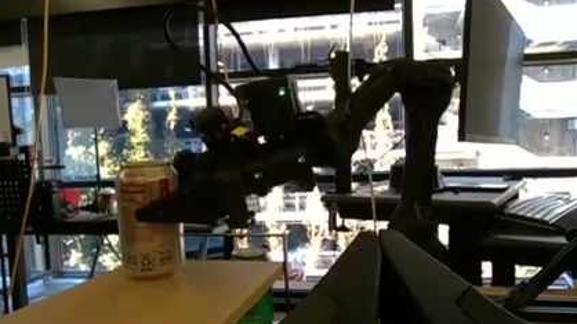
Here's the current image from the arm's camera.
Compute the depth of the point at (456, 163) in camera coordinates. In m, please. No need to be exact.
around 3.0 m
How far off is the point at (51, 102) from whoever took this picture in m? No need to be exact.
around 3.6 m
Could you estimate how far the point at (500, 257) is from the camera in m? No need to be exact.
around 1.0 m
I'm trying to figure out how much farther back the point at (308, 17) is than the point at (493, 135). Any idea in m? No need to be exact.
around 2.0 m
How far does the camera sit from the point at (84, 102) in m? No need to be exact.
around 3.4 m
How far off is the point at (279, 201) from whoever took this picture in m? No need to be exact.
around 3.3 m
